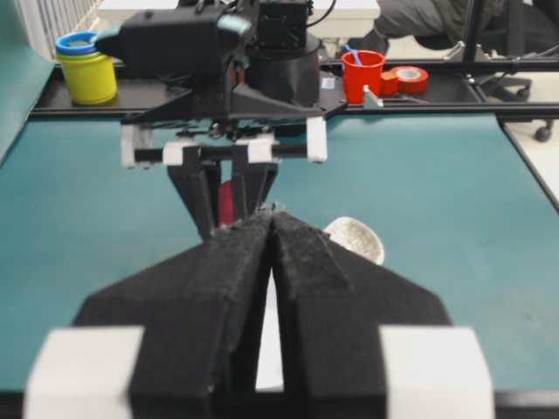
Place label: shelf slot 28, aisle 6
Camera-to-red cup at (362, 73) range? About 78.1 cm from the camera.
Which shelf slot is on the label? Shelf slot 28
Compute the depth of the spot at pixel (93, 195) in camera coordinates. It's roughly 61.5 cm from the lens.
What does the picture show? A wrist-camera view shows a black gripper with pale pads over a teal table, facing another dark robotic hand or gripper, with colorful containers and a roll of tape near the back edge.
Can you tell how far the yellow cup at (88, 73) is from the camera? 77.0 cm.
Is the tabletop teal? Yes, the tabletop is a teal or blue-green color.
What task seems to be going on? A robotic hand or gripper seems to be handling a small item above the table, though the exact task isn't clear.
